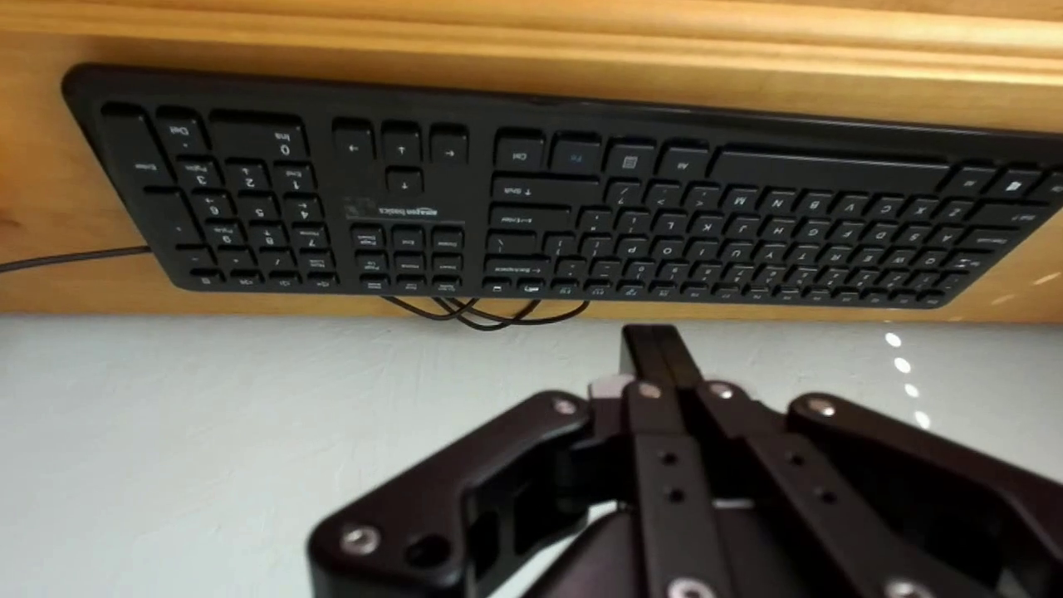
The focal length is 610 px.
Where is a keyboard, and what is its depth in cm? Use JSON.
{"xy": [304, 185], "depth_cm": 26.3}
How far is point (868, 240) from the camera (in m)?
0.319
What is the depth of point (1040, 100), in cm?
26.4
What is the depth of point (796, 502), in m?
0.087
